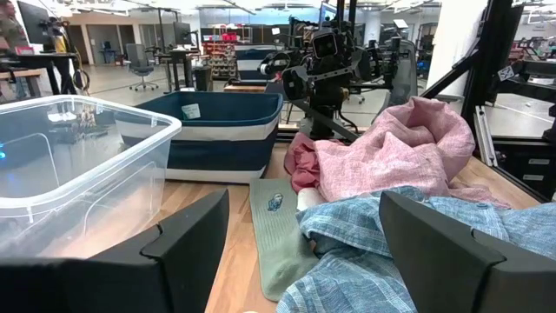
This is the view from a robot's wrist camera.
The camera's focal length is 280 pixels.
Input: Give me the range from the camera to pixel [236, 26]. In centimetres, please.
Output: 439.5cm
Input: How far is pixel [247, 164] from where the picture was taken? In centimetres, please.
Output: 55.0cm
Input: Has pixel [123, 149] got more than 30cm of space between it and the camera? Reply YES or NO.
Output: YES
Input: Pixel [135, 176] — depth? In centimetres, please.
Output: 37.4cm
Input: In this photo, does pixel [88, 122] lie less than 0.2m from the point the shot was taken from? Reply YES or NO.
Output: NO
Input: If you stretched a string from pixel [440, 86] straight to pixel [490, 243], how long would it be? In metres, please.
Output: 0.815m
